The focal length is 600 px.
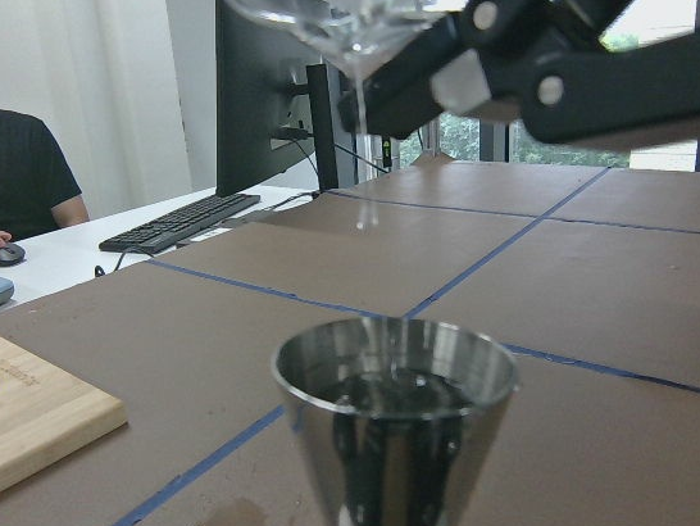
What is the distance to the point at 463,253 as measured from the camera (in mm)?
744

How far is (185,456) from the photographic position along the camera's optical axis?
393 mm

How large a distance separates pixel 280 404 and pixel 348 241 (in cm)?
40.3

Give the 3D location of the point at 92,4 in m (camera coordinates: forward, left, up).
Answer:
(2.390, 1.051, 1.057)

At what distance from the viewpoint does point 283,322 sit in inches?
22.92

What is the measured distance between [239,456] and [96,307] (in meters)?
0.341

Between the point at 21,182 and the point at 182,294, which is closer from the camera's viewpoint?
the point at 182,294

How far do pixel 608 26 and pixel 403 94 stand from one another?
45 millimetres

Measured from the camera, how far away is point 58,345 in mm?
562

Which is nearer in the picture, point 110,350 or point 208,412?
point 208,412

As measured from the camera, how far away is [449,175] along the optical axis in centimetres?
120.9

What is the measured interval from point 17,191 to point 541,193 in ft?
4.044

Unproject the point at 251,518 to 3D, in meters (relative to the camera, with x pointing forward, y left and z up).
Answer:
(0.336, 0.055, -0.143)

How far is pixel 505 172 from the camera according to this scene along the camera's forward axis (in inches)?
47.23

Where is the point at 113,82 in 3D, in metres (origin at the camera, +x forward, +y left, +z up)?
(2.475, 0.996, 0.759)

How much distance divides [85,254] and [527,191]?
861 mm

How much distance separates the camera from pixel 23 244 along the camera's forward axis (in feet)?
4.241

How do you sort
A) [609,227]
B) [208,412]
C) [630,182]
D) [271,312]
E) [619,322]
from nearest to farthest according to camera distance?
[208,412] → [619,322] → [271,312] → [609,227] → [630,182]

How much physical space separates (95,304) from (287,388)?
0.613 meters

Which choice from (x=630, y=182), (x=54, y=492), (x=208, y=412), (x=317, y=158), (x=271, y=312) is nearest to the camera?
(x=54, y=492)

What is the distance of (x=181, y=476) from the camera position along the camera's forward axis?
1.225 ft

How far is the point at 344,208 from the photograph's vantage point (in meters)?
1.006

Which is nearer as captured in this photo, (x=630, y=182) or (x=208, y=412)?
(x=208, y=412)
